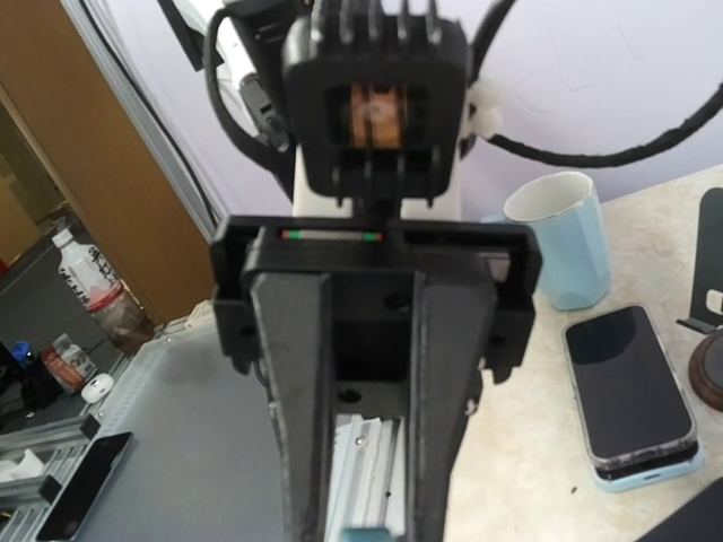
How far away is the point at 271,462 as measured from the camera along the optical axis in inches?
21.08

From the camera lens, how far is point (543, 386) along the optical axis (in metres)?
0.461

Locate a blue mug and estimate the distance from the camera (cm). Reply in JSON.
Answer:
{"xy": [560, 244], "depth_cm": 47.2}

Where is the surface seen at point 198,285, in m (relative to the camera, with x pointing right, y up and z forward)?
(-0.453, -0.039, 1.625)

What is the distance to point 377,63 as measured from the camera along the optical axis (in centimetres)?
9.8

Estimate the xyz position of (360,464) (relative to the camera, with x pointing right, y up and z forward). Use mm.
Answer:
(4, -165, 479)

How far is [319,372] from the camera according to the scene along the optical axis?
5.55 inches

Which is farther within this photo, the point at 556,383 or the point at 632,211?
the point at 632,211

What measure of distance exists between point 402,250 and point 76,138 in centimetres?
148.1

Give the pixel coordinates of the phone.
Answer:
(366, 534)

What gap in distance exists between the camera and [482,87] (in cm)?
13.6

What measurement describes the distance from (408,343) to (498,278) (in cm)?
3.4

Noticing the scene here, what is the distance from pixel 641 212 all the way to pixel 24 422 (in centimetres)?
348.4

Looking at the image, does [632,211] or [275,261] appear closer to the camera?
[275,261]

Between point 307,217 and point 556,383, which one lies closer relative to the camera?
point 307,217

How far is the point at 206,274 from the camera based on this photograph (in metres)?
1.599

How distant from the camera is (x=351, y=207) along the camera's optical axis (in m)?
0.178

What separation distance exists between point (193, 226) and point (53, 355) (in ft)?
7.028

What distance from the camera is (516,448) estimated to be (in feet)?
1.380
